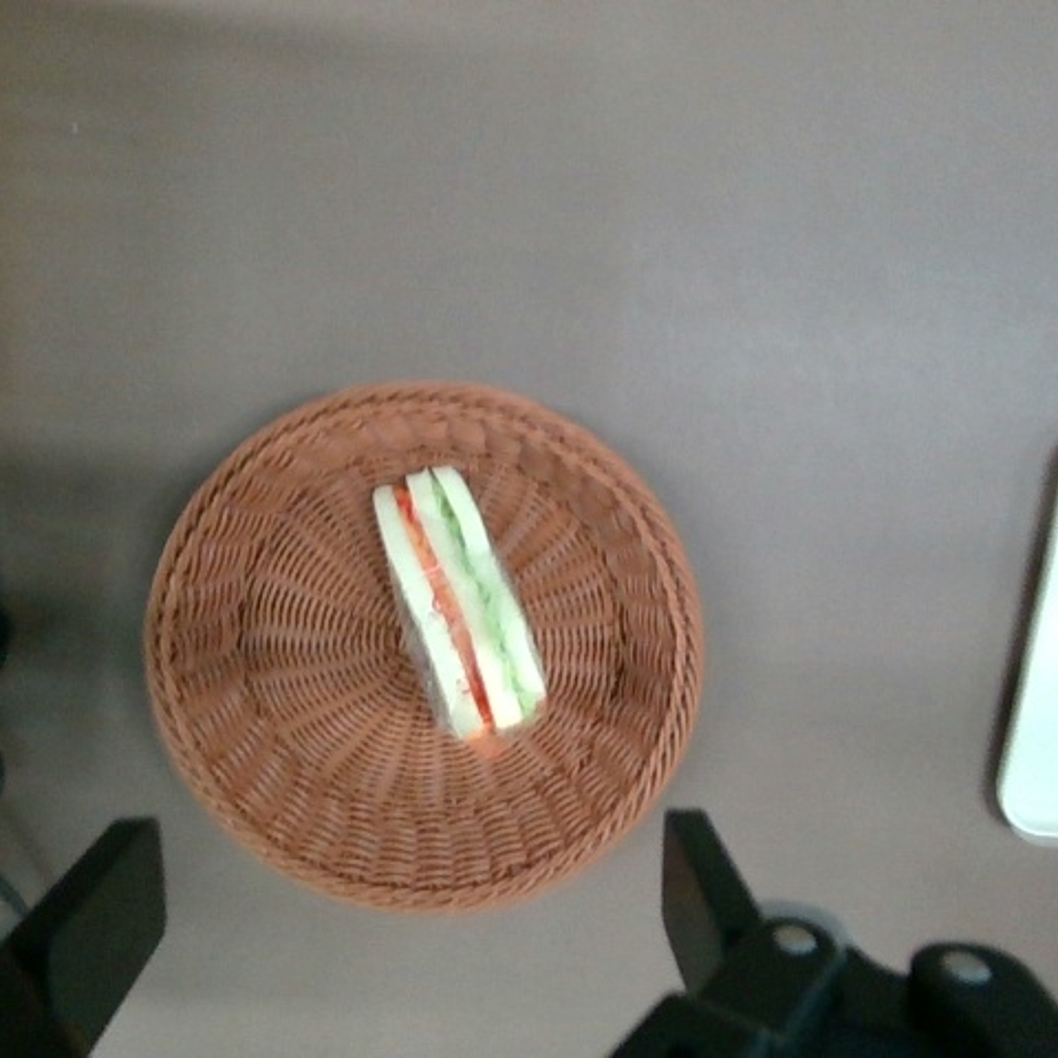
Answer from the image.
is the basket seen at [265, 664] less than 100 millimeters across -> No.
The sandwich seen at [459, 600] is the target. Which way does the basket seen at [265, 664] have to move in the image to reach it, right or left? -> Right.
